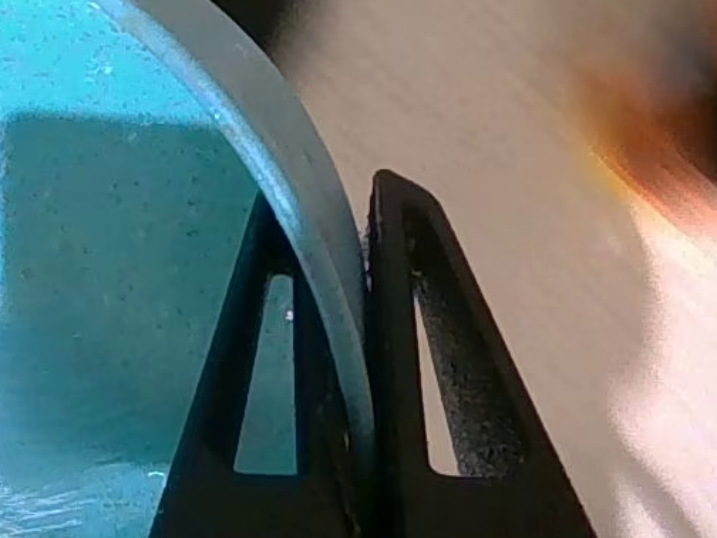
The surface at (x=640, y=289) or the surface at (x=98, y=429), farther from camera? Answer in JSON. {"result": "surface at (x=640, y=289)"}
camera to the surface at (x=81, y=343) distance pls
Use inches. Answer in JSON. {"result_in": 6.8}
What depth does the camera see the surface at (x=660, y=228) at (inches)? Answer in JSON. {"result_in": 9.0}
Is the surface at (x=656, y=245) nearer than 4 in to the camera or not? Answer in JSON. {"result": false}
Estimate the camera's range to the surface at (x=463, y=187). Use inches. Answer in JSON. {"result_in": 8.7}
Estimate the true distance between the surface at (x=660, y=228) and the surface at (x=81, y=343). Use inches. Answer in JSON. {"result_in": 5.4}
